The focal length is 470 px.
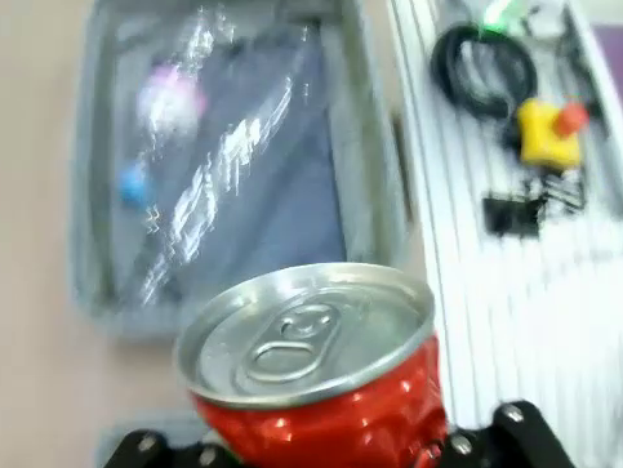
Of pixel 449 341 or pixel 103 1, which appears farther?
pixel 449 341

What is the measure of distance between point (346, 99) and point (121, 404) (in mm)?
318

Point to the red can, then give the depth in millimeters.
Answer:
(314, 393), 95 millimeters

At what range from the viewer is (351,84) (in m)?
0.392

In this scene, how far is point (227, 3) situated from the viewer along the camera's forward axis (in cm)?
40.4

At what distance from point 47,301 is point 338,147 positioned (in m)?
0.284

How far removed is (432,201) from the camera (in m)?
0.570

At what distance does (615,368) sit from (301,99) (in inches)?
20.84

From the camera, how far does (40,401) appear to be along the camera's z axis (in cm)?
32.8

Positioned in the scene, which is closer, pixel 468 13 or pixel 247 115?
pixel 247 115

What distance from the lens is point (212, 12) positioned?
1.340 feet

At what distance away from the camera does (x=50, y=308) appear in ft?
1.157

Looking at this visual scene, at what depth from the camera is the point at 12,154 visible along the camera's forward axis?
0.387 metres

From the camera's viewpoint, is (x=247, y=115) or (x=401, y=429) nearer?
(x=401, y=429)

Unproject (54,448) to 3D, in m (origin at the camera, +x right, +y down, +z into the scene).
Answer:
(-0.213, 0.174, 0.318)

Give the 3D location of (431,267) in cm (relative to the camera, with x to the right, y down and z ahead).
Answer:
(14.3, 3.9, 54.7)

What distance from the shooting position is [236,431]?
0.099 meters

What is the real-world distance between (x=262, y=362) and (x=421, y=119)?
551mm
